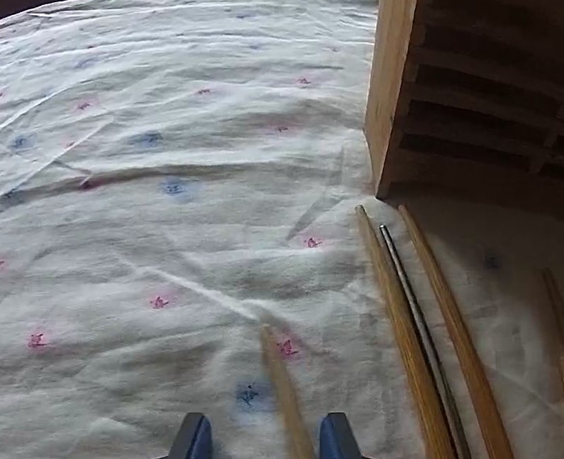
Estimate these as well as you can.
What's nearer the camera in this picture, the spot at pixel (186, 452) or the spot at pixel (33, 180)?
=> The spot at pixel (186, 452).
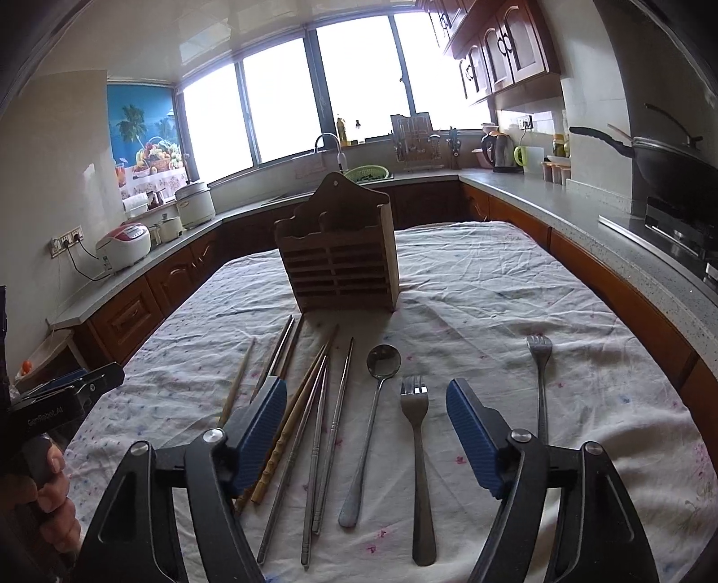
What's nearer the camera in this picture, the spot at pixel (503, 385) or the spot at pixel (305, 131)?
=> The spot at pixel (503, 385).
